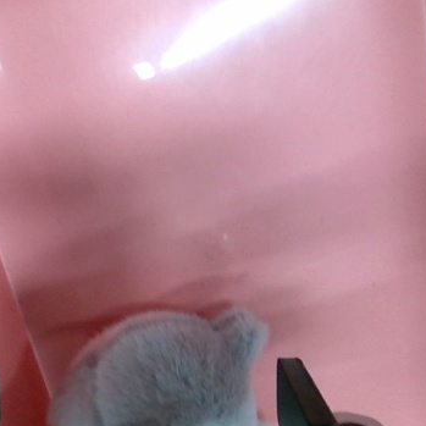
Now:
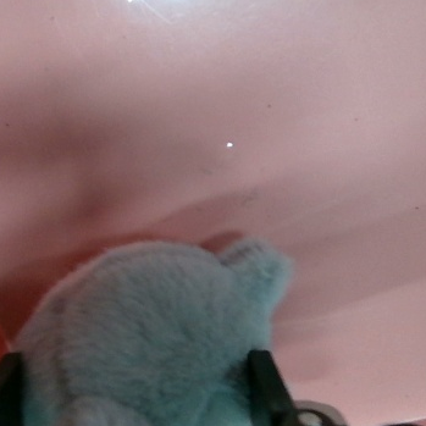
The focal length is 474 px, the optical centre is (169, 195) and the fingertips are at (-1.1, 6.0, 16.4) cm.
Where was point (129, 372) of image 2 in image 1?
[145, 413]
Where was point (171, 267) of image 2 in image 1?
[176, 333]
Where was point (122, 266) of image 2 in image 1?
[140, 332]
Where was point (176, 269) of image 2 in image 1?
[179, 334]
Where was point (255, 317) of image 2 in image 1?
[238, 371]
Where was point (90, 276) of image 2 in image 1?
[116, 339]
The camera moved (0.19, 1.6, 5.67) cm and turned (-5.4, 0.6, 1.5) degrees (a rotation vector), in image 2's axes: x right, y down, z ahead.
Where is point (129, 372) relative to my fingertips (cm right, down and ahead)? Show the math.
In image 1: (145, 413)
Lens distortion: small
With the camera's turn undone = (145, 413) rotated by (5.4, -0.6, -1.5) degrees = (146, 362)
Shift in x = 146 − 129 = 17 px
Pixels from centre = 146 − 169 = -23 px
Depth = (focal length × move right − pixels from centre × move ahead) ÷ shift = (474 × 0.19 − (-23) × 5.67) ÷ 17 = (90.06 − (-130.41)) ÷ 17 = 220.47 ÷ 17 = 13.0 cm
Right of the camera = (x − centre x) × depth ÷ focal length = (129 − 169) × 13.0 ÷ 474 = -1.1 cm
Down from the camera = (y − centre y) × depth ÷ focal length = (372 − 195) × 13.0 ÷ 474 = 4.9 cm
From the fingertips = (right, down, depth) − fingertips = (-1.1, 4.9, 13.0) − (-1.1, 6.0, 16.4) = (0.0, -1.1, -3.4) cm
Between the fingers? maybe
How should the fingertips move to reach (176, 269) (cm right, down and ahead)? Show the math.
In image 1: (179, 334)
Lens distortion: small
With the camera's turn undone = (179, 334) rotated by (5.4, -0.6, -1.5) degrees = (177, 286)
Shift in y = 286 − 269 = 17 px
Pixels from centre = 286 − 195 = 91 px
Depth = (focal length × move down − pixels from centre × move ahead) ÷ shift = (474 × 1.6 − 91 × 5.67) ÷ 17 = (758.4 − 515.97) ÷ 17 = 242.43 ÷ 17 = 14.3 cm
Right of the camera = (x − centre x) × depth ÷ focal length = (176 − 169) × 14.3 ÷ 474 = 0.2 cm
Down from the camera = (y − centre y) × depth ÷ focal length = (269 − 195) × 14.3 ÷ 474 = 2.2 cm
From the fingertips = (right, down, depth) − fingertips = (0.2, 2.2, 14.3) − (-1.1, 6.0, 16.4) = (1.3, -3.8, -2.1) cm
Between the fingers? no
